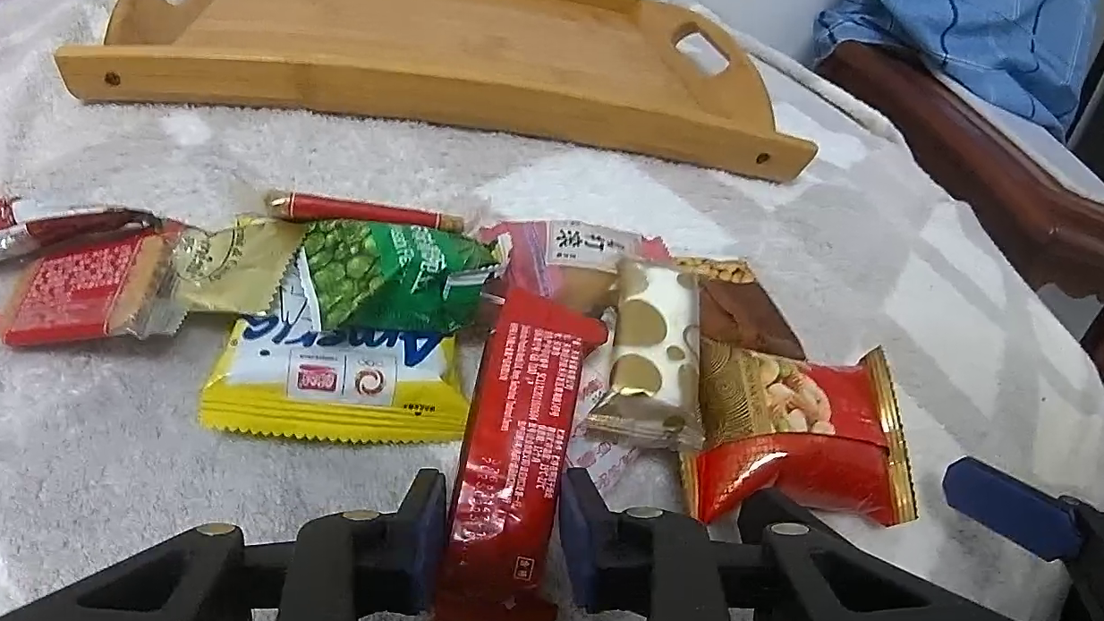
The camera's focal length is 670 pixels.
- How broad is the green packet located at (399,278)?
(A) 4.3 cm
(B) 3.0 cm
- B
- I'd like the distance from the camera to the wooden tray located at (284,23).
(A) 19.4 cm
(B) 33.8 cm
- B
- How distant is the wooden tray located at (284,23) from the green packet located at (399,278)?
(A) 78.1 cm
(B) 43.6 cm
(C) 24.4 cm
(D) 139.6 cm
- C
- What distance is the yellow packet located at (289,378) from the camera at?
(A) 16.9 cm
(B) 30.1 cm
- A
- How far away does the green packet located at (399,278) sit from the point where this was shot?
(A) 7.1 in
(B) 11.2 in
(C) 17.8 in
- A
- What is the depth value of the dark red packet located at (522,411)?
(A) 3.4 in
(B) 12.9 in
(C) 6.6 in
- C
